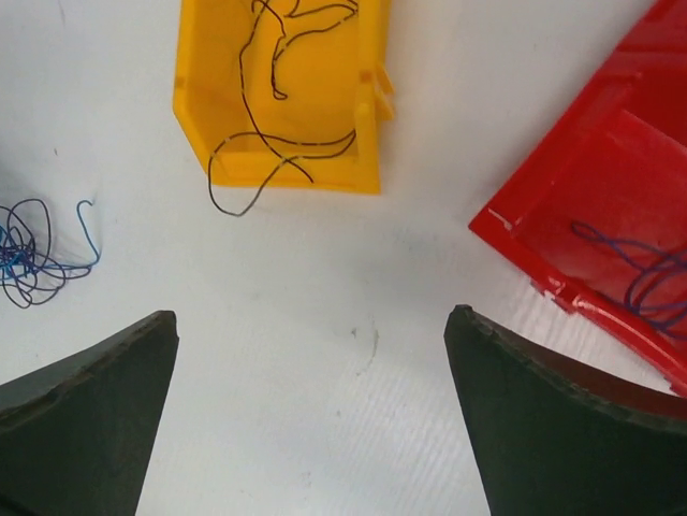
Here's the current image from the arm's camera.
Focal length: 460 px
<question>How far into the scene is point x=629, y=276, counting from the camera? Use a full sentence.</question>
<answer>The z-distance from the camera to point x=629, y=276 is 0.281 meters.</answer>
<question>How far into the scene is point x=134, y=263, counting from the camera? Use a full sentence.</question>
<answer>The z-distance from the camera to point x=134, y=263 is 0.375 meters.</answer>
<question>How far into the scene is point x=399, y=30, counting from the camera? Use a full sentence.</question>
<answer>The z-distance from the camera to point x=399, y=30 is 0.315 meters.</answer>
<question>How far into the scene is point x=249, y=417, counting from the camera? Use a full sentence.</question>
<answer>The z-distance from the camera to point x=249, y=417 is 0.351 meters.</answer>
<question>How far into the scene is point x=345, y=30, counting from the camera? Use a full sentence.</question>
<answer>The z-distance from the camera to point x=345, y=30 is 0.321 meters.</answer>
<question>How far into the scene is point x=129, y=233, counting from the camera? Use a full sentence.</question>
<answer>The z-distance from the camera to point x=129, y=233 is 0.376 meters.</answer>
